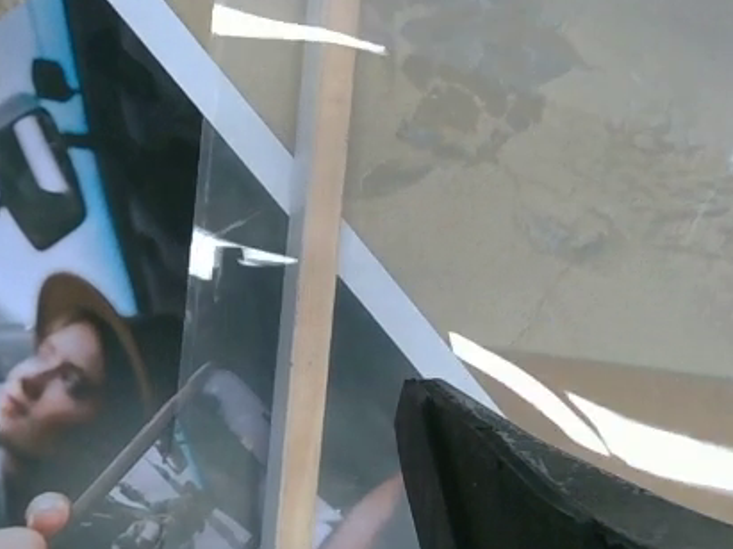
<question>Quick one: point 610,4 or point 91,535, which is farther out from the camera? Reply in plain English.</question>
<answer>Comparing point 610,4 and point 91,535, the more distant object is point 610,4.</answer>
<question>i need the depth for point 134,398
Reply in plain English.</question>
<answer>The camera depth at point 134,398 is 29.2 cm.</answer>
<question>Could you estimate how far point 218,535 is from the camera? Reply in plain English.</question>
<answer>The estimated depth of point 218,535 from the camera is 31.0 cm.</answer>
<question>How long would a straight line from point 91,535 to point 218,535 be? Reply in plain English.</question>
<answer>Measured in 3D, the distance from point 91,535 to point 218,535 is 5.1 cm.</answer>
